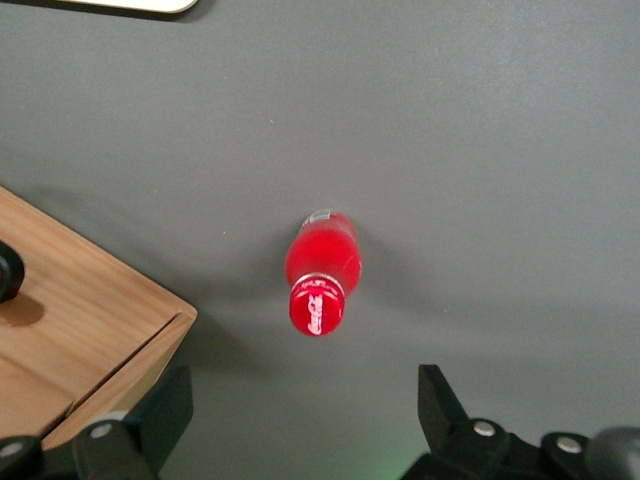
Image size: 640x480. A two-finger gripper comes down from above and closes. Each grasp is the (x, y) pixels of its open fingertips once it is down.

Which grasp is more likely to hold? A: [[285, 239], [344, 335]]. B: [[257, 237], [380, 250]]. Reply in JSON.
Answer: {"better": "A", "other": "slips"}

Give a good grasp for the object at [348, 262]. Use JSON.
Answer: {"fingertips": [[258, 285], [378, 286]]}

